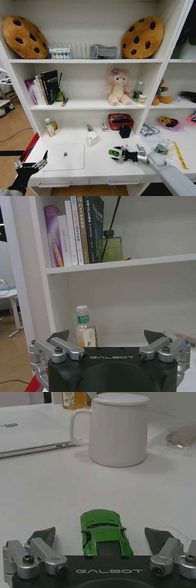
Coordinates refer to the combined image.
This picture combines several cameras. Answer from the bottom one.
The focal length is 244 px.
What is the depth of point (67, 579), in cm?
11.6
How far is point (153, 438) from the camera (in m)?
0.476
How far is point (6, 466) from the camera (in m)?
0.368
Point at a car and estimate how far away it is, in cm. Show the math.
Location: (105, 531)
Edges: (82, 534), (125, 532)
Size in pixels = √((125 - 82)² + (534 - 532)²) = 43 px
Real size ≈ 3.5 cm
Depth = focal length · real size / size in pixels = 244 · 3.5 / 43 = 19.9 cm
